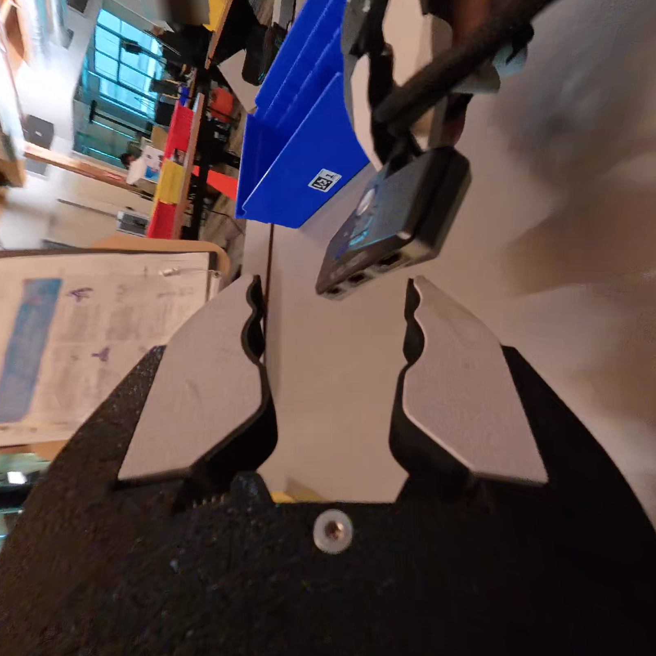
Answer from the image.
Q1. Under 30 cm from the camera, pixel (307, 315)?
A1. Nope

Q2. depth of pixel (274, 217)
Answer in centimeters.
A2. 50.7 cm

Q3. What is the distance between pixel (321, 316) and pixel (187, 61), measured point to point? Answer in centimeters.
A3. 386.8 cm

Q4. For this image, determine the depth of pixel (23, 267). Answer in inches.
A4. 20.7 in

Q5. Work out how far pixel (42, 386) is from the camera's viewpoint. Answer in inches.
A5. 18.5 in

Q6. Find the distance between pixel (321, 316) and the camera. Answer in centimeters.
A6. 43.9 cm

